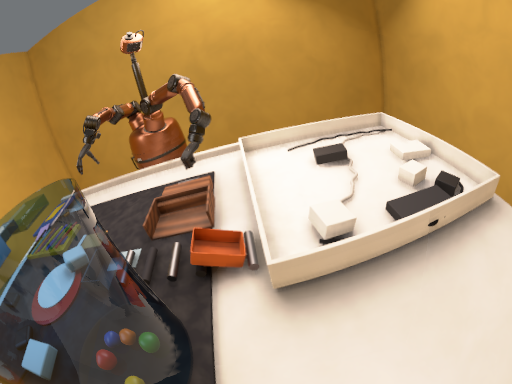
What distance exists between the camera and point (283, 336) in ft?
1.178

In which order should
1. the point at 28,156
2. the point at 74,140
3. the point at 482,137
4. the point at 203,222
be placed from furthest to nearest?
the point at 74,140 > the point at 28,156 > the point at 482,137 > the point at 203,222

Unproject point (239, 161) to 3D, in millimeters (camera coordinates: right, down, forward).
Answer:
(-79, -147, 1059)

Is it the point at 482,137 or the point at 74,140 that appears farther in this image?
the point at 74,140

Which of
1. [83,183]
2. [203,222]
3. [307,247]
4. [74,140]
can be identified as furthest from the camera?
[83,183]

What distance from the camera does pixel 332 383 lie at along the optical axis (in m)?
0.259

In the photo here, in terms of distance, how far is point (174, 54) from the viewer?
6.190ft

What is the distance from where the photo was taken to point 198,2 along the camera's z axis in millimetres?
1623

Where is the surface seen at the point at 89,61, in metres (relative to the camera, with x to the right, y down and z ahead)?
(-1.876, -1.470, 1.691)

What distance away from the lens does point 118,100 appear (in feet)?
6.608

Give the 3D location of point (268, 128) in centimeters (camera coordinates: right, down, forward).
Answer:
(14.3, -72.9, 247.2)

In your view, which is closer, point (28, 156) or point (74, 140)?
point (28, 156)

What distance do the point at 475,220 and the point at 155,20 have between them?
279.7cm

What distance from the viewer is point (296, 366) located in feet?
0.992

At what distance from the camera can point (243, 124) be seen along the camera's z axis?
7.902ft

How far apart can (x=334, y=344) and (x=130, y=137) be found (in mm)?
1509

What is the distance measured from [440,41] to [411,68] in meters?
0.544

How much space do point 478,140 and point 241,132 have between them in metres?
2.445

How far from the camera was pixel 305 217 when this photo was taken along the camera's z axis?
61.1 cm

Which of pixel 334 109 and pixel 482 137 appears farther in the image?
pixel 334 109

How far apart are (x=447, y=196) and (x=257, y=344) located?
2.129 feet

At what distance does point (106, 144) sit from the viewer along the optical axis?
2.242 meters

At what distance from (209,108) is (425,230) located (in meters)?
2.275
